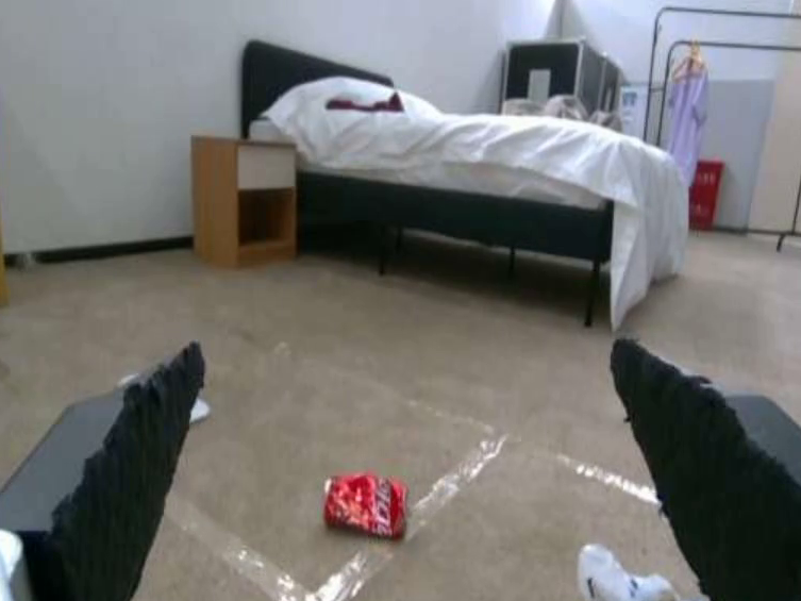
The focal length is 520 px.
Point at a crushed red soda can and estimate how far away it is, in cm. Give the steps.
Pixel: (363, 501)
Endpoints: (325, 497), (405, 510)
Apparent size = sqrt((405 - 325)^2 + (510 - 497)^2) = 81 px
True size: about 12.7 cm
Depth = focal length * true size / apparent size = 520 * 12.7 / 81 = 81.5 cm
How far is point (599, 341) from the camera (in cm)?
178.0
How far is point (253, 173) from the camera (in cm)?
238.1
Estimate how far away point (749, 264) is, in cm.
358.1
